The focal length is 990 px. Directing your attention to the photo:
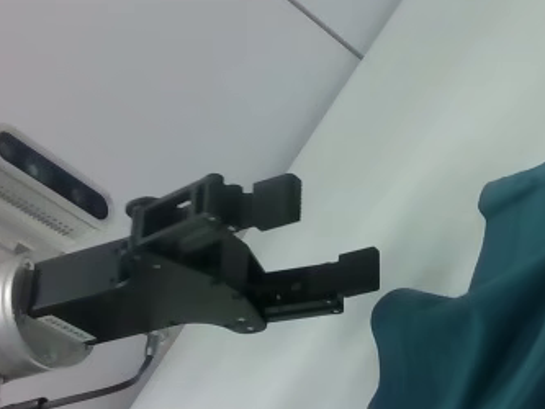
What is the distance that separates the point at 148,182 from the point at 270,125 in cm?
11.1

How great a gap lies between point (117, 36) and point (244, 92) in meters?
0.108

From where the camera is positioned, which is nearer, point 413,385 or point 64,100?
point 413,385

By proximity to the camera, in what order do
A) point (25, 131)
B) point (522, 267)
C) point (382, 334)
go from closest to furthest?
point (522, 267), point (382, 334), point (25, 131)

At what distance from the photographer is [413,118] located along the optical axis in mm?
659

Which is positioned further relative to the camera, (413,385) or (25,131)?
(25,131)

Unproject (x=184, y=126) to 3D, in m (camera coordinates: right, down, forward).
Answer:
(-0.070, -0.062, 0.815)

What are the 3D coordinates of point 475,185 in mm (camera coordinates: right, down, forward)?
(109, -10, 528)

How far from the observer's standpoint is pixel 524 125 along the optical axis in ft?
1.710

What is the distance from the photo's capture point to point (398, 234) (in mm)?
577

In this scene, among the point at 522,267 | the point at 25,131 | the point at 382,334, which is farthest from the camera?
the point at 25,131

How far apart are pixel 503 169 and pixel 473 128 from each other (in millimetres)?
64

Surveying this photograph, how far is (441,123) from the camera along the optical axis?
2.024 ft

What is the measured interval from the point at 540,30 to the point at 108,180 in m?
0.378

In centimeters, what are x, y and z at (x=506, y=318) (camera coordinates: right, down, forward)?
(9.9, 4.8, 41.1)

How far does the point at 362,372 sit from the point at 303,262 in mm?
175

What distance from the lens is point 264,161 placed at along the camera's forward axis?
83.9 cm

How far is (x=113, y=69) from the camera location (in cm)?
79.3

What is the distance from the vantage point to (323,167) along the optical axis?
0.758m

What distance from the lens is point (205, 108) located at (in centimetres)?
81.8

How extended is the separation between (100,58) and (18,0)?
6.9cm

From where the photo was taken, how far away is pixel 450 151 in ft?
1.905

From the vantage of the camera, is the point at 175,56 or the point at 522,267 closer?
the point at 522,267
